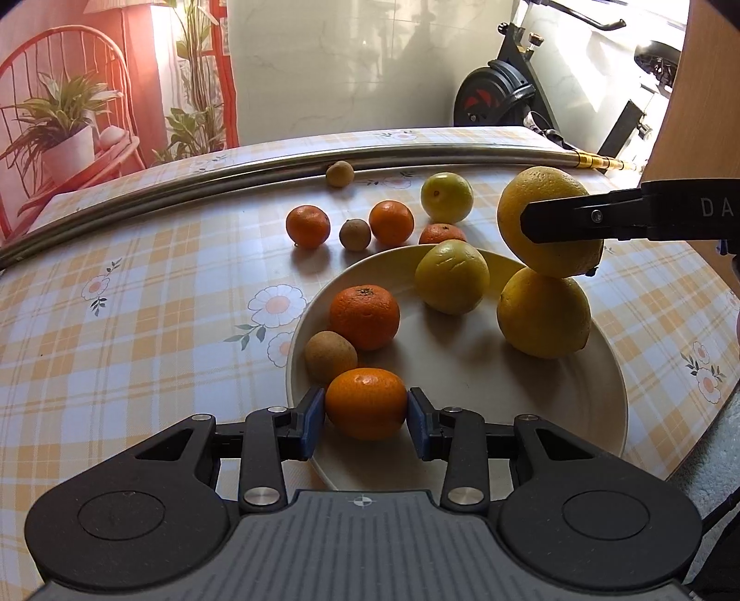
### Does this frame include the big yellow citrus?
yes

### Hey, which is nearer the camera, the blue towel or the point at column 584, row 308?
blue towel not found

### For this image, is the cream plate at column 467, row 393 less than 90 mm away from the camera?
no

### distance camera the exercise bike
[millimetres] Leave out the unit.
996

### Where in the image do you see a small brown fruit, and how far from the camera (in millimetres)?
column 330, row 356, 169 mm

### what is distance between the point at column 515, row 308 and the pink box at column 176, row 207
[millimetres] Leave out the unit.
not in view

